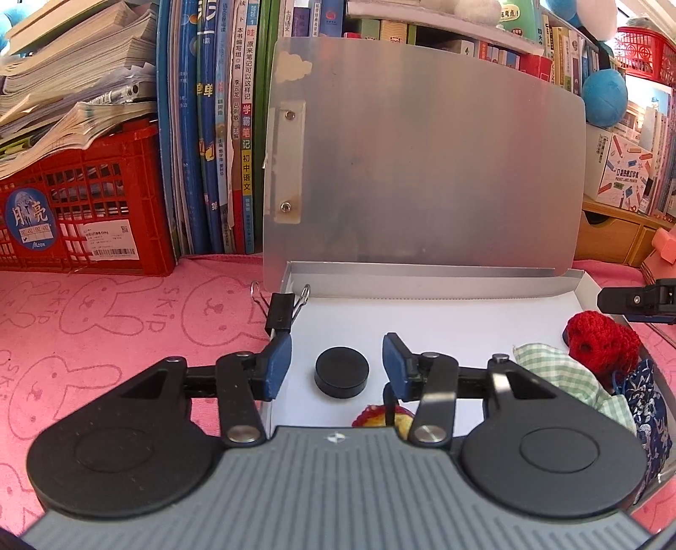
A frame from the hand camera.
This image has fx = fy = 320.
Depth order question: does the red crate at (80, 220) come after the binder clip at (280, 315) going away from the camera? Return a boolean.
true
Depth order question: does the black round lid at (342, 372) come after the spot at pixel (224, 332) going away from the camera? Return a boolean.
false
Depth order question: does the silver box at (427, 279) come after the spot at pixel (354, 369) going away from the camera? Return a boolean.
true
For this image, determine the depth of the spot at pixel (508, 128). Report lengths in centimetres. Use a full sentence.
From where the picture was taken, the spot at pixel (508, 128) is about 24.0 centimetres away.
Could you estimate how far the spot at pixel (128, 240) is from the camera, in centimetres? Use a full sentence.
The spot at pixel (128, 240) has a depth from the camera of 24.7 centimetres.
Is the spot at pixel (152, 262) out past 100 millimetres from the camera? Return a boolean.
true
